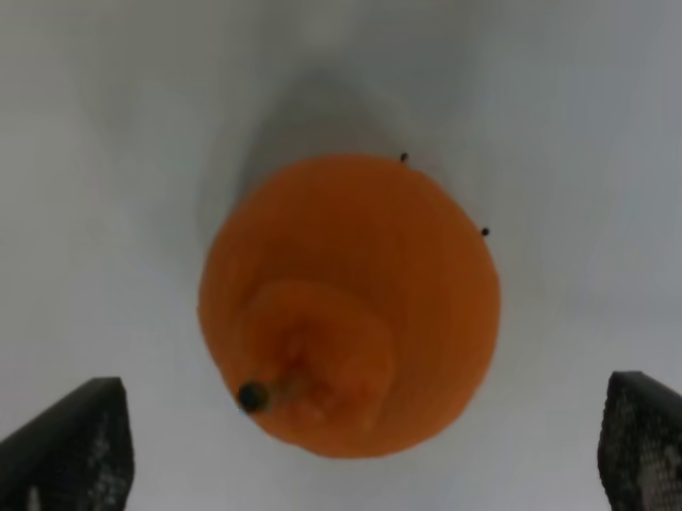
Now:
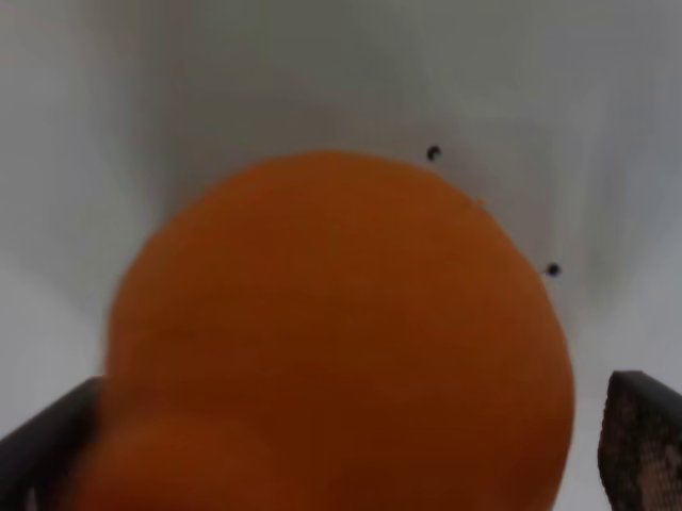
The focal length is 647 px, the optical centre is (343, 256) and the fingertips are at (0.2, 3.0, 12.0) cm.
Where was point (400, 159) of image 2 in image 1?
[382, 155]
